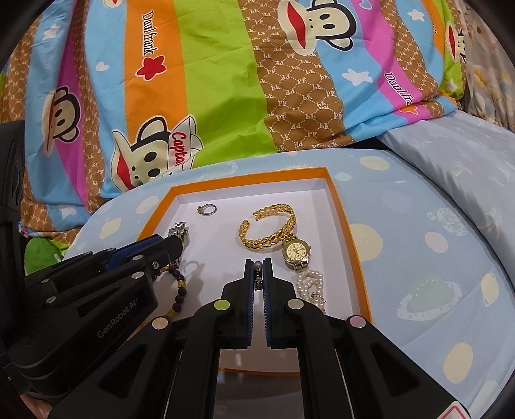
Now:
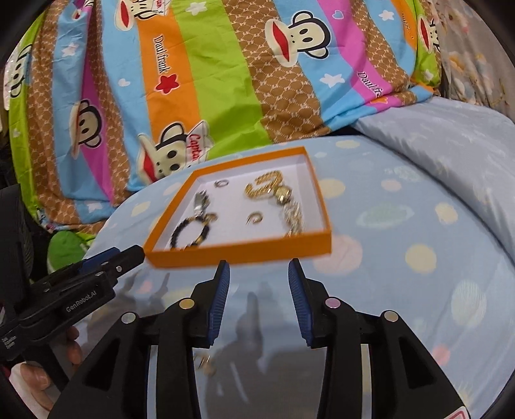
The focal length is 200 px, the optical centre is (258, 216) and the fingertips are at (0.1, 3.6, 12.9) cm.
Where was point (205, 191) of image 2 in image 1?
[183, 223]
